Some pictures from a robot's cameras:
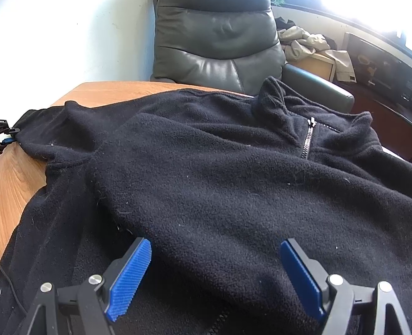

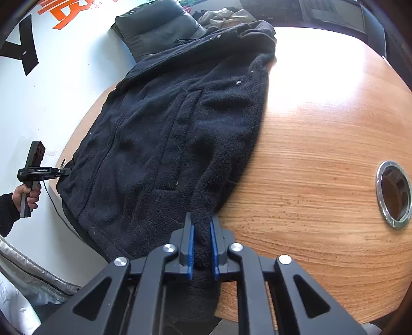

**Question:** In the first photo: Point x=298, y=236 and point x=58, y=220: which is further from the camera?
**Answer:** It's point x=58, y=220.

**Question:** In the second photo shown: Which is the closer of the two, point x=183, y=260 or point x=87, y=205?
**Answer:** Point x=183, y=260 is closest.

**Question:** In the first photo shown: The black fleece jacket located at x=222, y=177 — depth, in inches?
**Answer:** It's roughly 6.4 inches from the lens.

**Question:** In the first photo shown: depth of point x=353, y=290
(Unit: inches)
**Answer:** It's 2.1 inches away.

